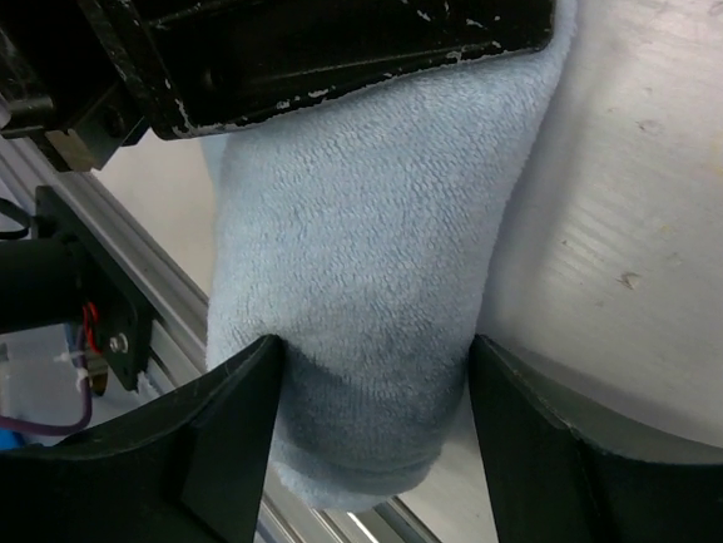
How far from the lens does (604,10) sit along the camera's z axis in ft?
0.38

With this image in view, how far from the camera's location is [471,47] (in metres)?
0.10

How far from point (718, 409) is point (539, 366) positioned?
0.04 metres

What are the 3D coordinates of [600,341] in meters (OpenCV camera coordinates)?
(0.062, 0.018, 0.125)

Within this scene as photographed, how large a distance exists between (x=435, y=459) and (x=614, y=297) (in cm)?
7.5

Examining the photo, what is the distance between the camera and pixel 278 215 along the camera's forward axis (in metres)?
0.13

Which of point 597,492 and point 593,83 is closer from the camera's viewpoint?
point 597,492

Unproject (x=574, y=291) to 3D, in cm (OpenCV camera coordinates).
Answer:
(5.6, 0.5, 12.8)

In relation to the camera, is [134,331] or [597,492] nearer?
[597,492]

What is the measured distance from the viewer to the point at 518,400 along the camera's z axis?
95 mm

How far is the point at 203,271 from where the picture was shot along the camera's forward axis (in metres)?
0.26

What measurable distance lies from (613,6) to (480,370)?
94mm

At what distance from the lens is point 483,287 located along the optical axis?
13.8cm

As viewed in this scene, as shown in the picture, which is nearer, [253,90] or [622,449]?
[622,449]

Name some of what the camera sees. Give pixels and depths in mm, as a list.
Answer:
- towel (369, 230): 122 mm

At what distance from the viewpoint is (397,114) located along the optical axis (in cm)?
11.3

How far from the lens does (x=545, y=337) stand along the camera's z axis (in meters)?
0.14

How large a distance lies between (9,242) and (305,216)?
29.8 cm
